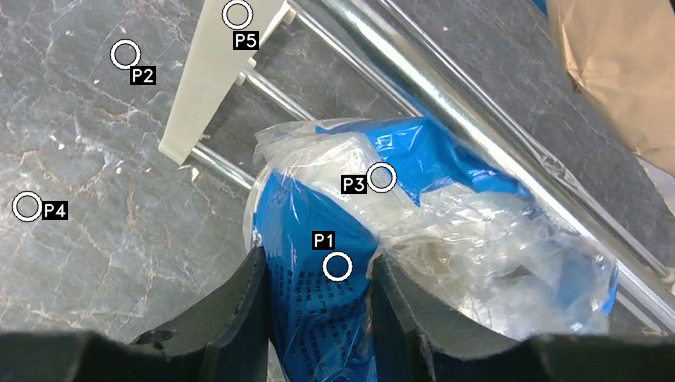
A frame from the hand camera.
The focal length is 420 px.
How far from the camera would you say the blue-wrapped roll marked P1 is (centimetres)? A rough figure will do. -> 13
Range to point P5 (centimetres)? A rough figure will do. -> 11
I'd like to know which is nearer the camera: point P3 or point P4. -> point P3
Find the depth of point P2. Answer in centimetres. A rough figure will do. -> 25
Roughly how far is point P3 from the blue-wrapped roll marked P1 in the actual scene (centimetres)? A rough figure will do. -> 3
